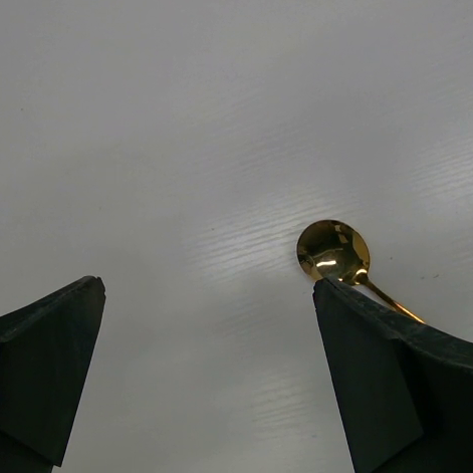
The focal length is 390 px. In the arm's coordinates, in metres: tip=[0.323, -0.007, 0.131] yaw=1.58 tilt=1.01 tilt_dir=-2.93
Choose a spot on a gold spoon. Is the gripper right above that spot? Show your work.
Gold spoon: pixel (332, 250)
Going straight down, the gripper lands at: (265, 276)
Error right in the image ≈ 0.044 m
Error up in the image ≈ 0.016 m
Image right, in the arm's axes = (cos(yaw), sin(yaw)) = (cos(1.58), sin(1.58)) = (-0.009, 1.000)
Image up, in the arm's axes = (-sin(yaw), cos(yaw)) = (-1.000, -0.009)
Move = error right × image right + error up × image up = 0.044 × (-0.009, 1.000) + 0.016 × (-1.000, -0.009) = (-0.016, 0.044) m
Target = tip + move = (0.323, -0.007) + (-0.016, 0.044) = (0.307, 0.037) m
Length of the move = √((-0.016)² + 0.044²) = 0.047 m
Lined up (within 0.02 m)? 0.047 ≥ 0.02, so no
